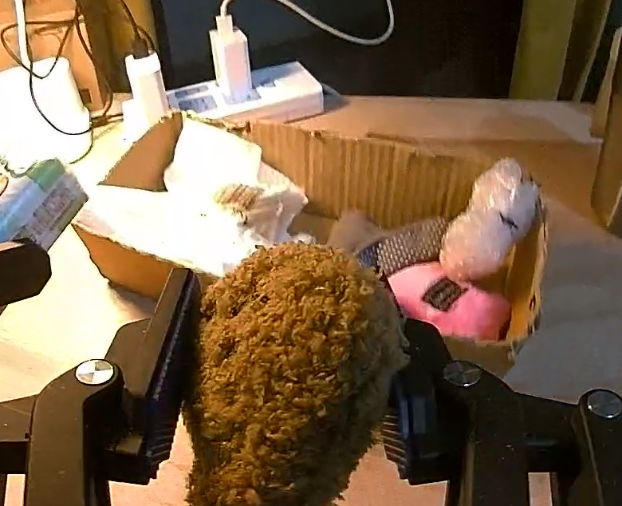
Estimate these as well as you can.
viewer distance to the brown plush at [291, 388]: 78 millimetres
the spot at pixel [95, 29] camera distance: 451 millimetres
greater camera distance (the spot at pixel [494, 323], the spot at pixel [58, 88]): the spot at pixel [58, 88]
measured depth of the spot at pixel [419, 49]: 866 millimetres
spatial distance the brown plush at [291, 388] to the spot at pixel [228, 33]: 412 millimetres
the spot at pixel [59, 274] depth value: 325 millimetres
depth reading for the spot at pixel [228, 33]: 417 millimetres
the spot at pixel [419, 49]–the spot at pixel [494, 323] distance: 756 millimetres
